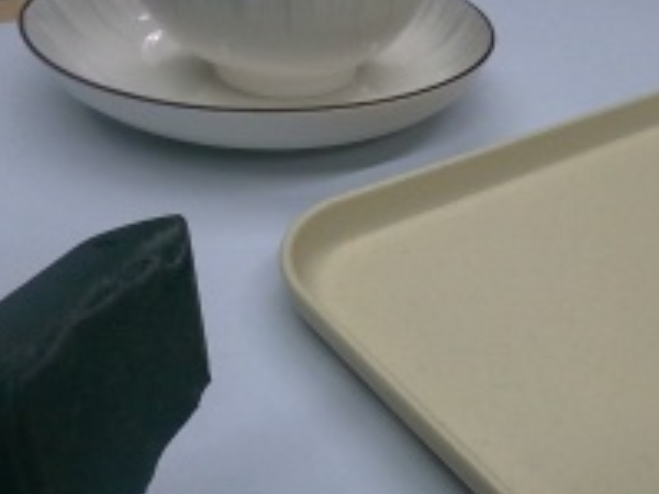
### How far are the point at (413, 291) and the point at (489, 271) from each other? (in inches) Tell me briefly.
Estimated: 1.0 inches.

### Please tell me the depth of the point at (331, 192) as seen from the camera. (in inches) Tell me briefly.
It's roughly 9.9 inches from the lens.

### The point at (209, 133) — depth? (in inches) Tell me briefly.
I'd estimate 9.5 inches.

